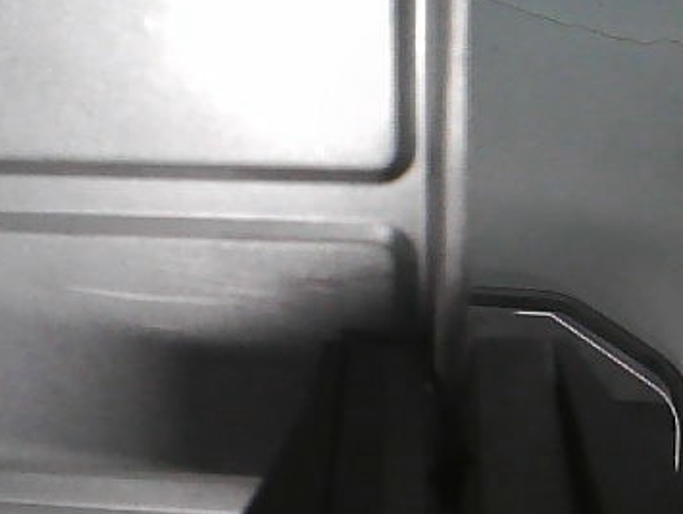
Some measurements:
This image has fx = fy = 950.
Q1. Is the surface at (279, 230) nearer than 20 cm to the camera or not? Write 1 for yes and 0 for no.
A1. 1

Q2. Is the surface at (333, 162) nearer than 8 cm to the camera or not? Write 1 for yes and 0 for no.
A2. 0

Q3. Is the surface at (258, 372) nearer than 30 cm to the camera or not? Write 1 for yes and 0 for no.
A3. 1

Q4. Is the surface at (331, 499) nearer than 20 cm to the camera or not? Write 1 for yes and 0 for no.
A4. 1

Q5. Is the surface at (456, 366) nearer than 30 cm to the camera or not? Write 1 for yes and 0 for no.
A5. 1

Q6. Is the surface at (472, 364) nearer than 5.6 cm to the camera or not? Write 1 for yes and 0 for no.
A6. 0

